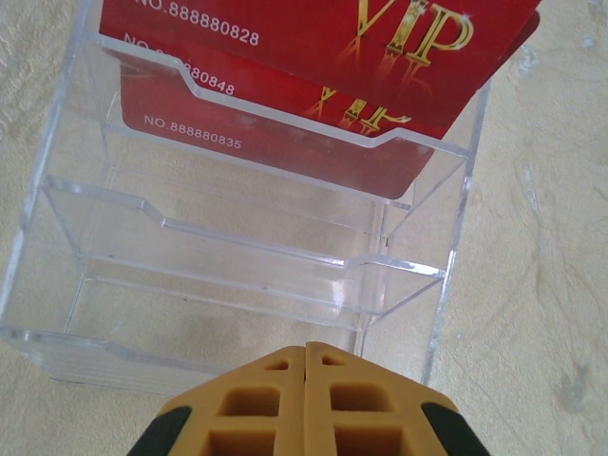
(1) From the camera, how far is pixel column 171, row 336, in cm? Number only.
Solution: 12.6
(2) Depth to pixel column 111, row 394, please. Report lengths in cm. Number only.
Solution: 11.9
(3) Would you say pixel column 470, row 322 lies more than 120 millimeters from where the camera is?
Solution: yes
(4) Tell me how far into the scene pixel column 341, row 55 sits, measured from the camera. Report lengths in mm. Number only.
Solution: 87
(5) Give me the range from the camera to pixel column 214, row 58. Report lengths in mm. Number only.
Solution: 90
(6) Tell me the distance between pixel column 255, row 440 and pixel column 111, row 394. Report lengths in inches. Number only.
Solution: 3.2
